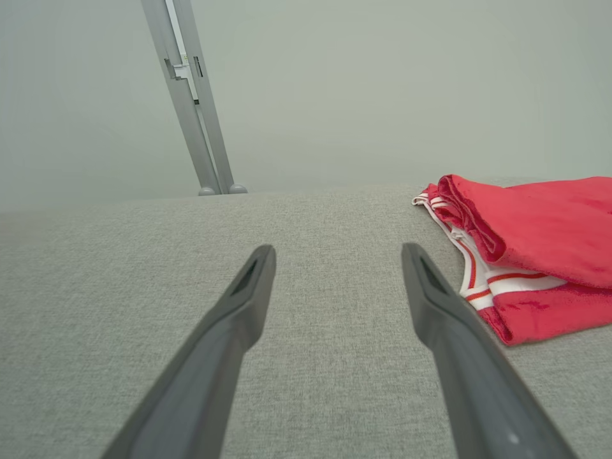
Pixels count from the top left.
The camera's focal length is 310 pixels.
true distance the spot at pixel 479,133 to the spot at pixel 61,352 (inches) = 29.3
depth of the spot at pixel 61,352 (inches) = 8.2
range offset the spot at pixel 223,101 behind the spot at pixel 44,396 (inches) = 17.6
